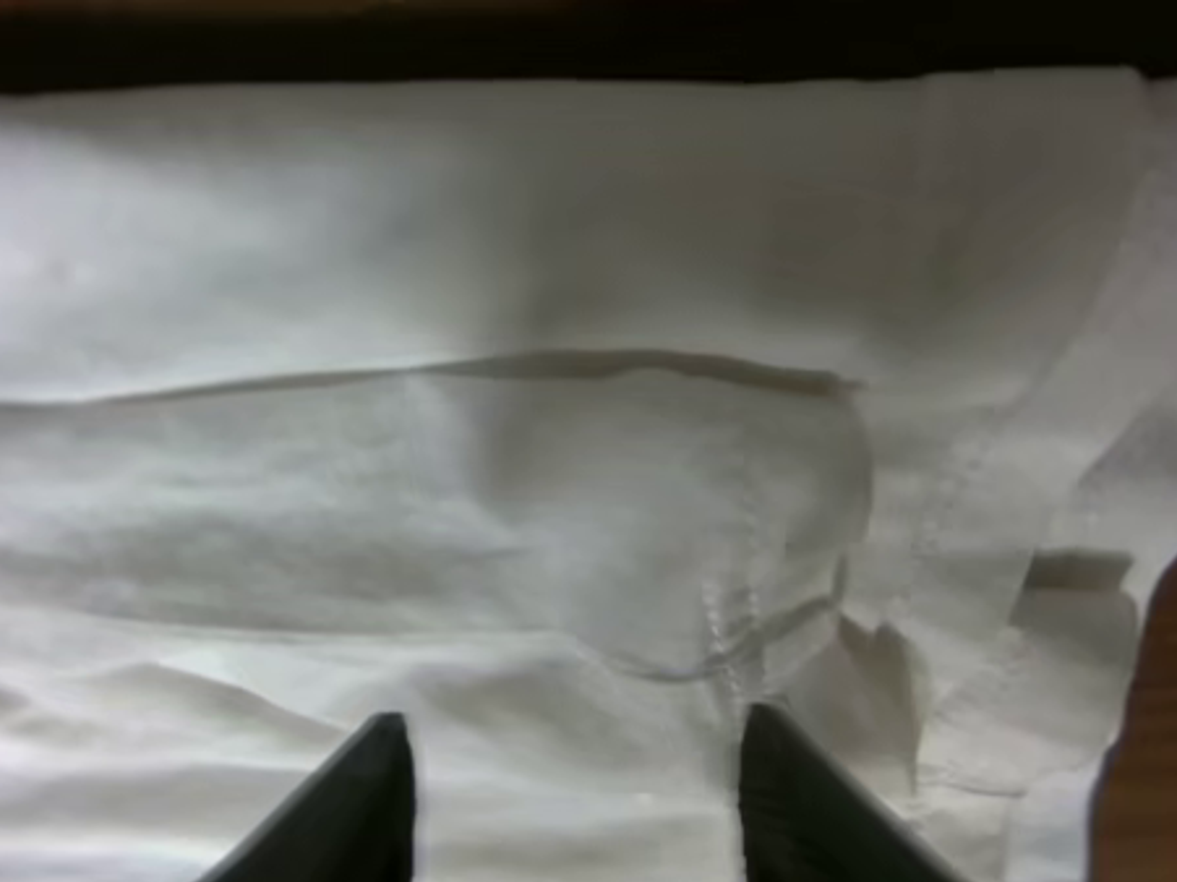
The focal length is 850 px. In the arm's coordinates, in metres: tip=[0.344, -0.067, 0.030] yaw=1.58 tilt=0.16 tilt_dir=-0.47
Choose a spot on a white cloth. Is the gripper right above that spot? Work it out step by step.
White cloth: pixel (551, 416)
Going straight down, the gripper lands at: (579, 652)
Offset right in the image: about -0.005 m
Offset up in the image: about 0.032 m
Image right, in the arm's axes = (cos(yaw), sin(yaw)) = (cos(1.58), sin(1.58)) = (-0.009, 1.000)
Image up, in the arm's axes = (-sin(yaw), cos(yaw)) = (-1.000, -0.009)
Move = offset right * image right + offset up * image up = -0.005 * (-0.009, 1.000) + 0.032 * (-1.000, -0.009) = (-0.032, -0.005) m
New position = tip + move = (0.344, -0.067) + (-0.032, -0.005) = (0.312, -0.072) m
Length of the move = sqrt((-0.032)^2 + (-0.005)^2) = 0.032 m
Lined up (within 0.02 m)? 0.032 >= 0.02, so no
